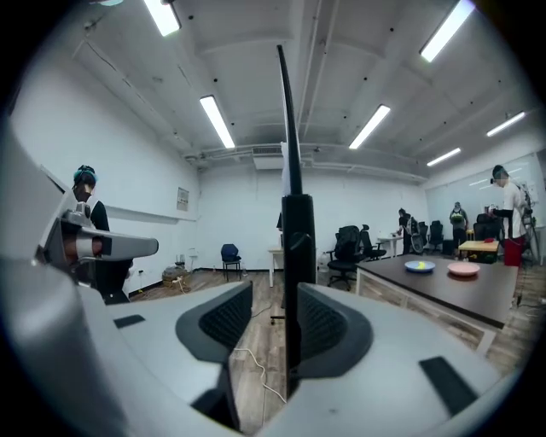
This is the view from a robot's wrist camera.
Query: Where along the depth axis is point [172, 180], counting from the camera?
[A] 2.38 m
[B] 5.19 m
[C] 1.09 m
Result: A
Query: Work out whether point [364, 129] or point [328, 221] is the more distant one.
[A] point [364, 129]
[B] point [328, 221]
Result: B
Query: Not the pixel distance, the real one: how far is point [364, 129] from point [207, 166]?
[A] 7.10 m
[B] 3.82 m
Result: B
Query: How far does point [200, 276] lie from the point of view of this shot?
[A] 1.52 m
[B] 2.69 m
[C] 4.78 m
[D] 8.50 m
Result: B
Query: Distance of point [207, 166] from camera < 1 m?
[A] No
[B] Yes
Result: A
